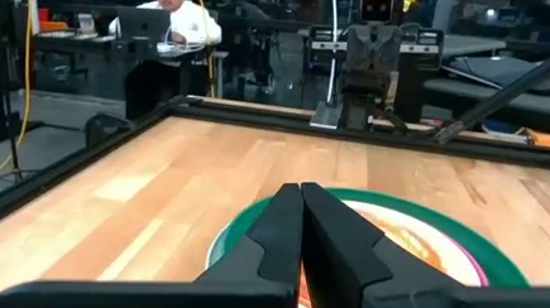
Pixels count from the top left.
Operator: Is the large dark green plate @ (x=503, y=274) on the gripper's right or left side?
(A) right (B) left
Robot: A
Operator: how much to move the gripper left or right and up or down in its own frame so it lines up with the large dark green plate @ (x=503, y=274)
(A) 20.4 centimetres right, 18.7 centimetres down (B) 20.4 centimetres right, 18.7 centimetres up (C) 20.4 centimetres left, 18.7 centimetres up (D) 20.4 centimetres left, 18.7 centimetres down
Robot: A
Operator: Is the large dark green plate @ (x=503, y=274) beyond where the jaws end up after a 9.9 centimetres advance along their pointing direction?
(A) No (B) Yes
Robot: B
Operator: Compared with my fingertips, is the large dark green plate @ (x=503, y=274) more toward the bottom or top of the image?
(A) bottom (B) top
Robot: A
